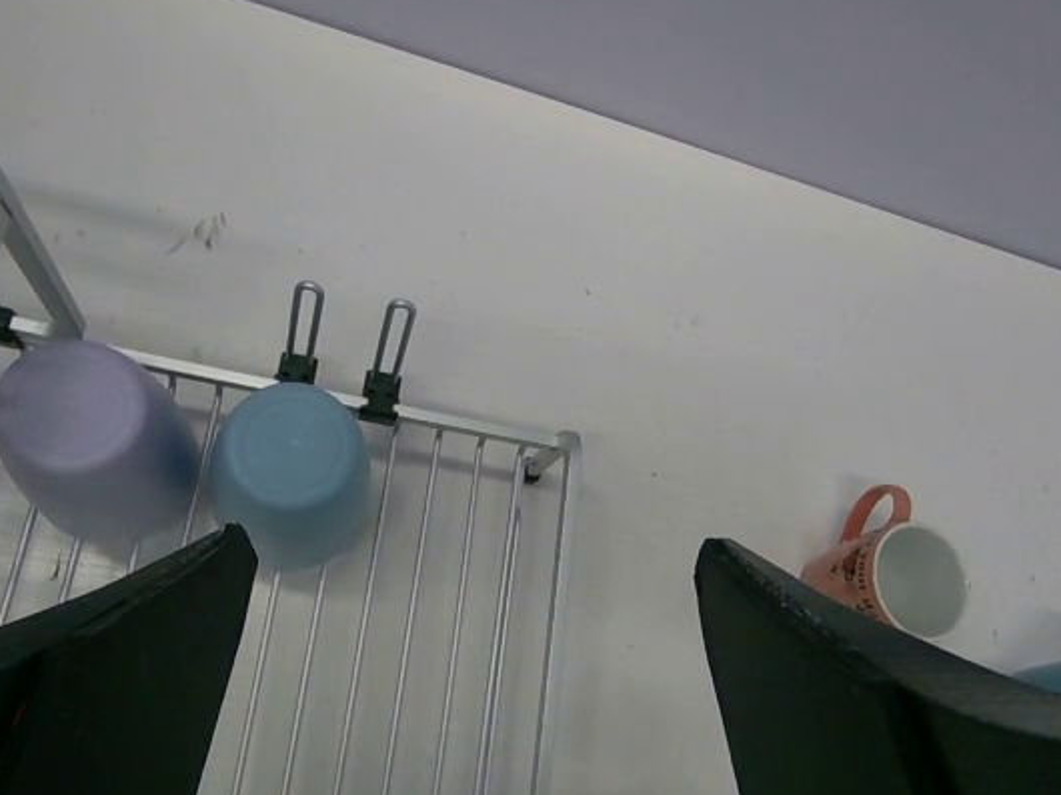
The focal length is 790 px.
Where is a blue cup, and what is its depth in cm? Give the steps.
Pixel: (291, 473)
Edges: (211, 476), (369, 476)
Apparent size = 369 - 211 = 158 px
Real size ≈ 6.2 cm
Depth = focal length * real size / apparent size = 790 * 6.2 / 158 = 31.0 cm
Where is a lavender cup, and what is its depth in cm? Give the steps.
Pixel: (91, 433)
Edges: (34, 504), (157, 381)
Apparent size = sqrt((157 - 34)^2 + (504 - 381)^2) = 174 px
Real size ≈ 6.9 cm
Depth = focal length * real size / apparent size = 790 * 6.9 / 174 = 31.3 cm
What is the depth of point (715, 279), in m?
0.568
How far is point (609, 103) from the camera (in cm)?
56.8
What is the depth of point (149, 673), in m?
0.109
